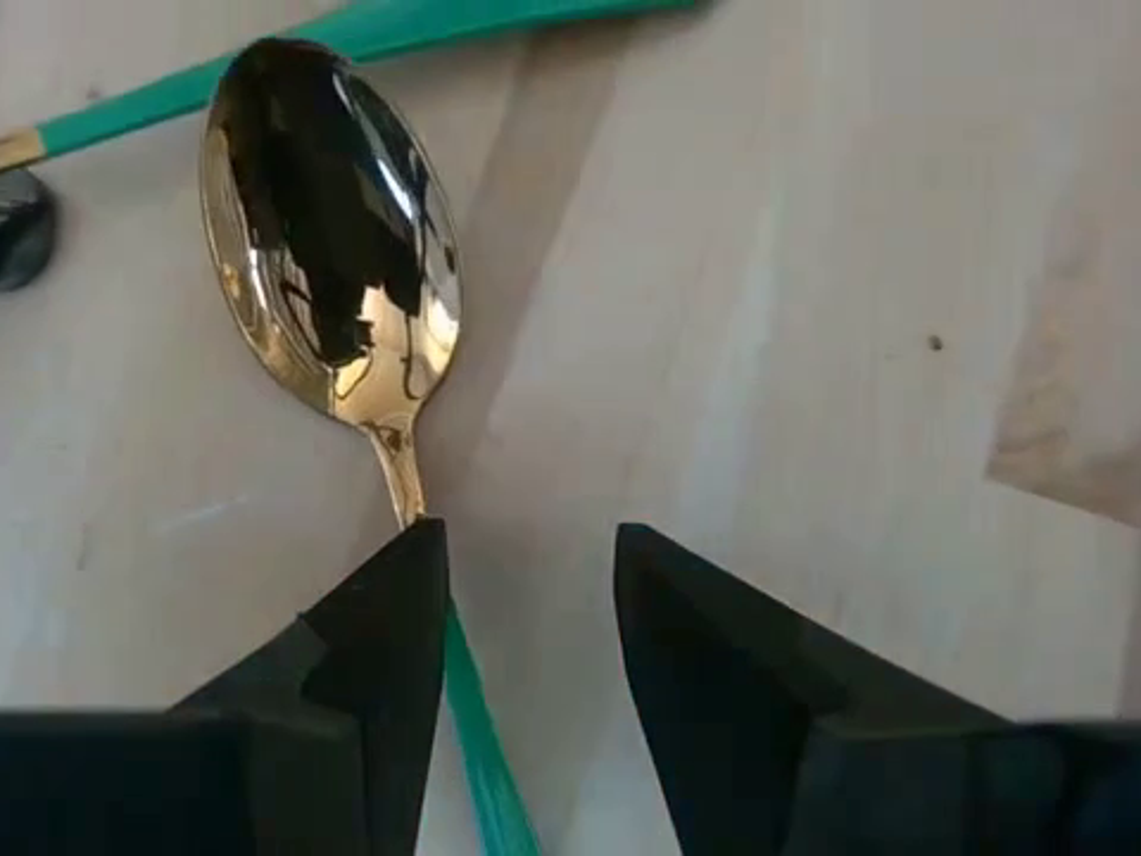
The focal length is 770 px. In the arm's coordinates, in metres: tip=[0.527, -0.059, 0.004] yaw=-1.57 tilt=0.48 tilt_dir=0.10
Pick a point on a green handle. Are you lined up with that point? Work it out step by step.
Green handle: at (476, 724)
Spot straight below the gripper: (534, 552)
Gap right in the image ≈ -0.009 m
Gap up in the image ≈ -0.025 m
Image right, in the arm's axes = (cos(yaw), sin(yaw)) = (cos(-1.57), sin(-1.57)) = (0.001, -1.000)
Image up, in the arm's axes = (-sin(yaw), cos(yaw)) = (1.000, 0.001)
Move = gap right × image right + gap up × image up = -0.009 × (0.001, -1.000) + (-0.025) × (1.000, 0.001) = (-0.025, 0.009) m
New position = tip + move = (0.527, -0.059) + (-0.025, 0.009) = (0.502, -0.050) m
Distance to move = √((-0.025)² + 0.009²) = 0.027 m
Lined up (within 0.02 m)? 0.027 ≥ 0.02, so no
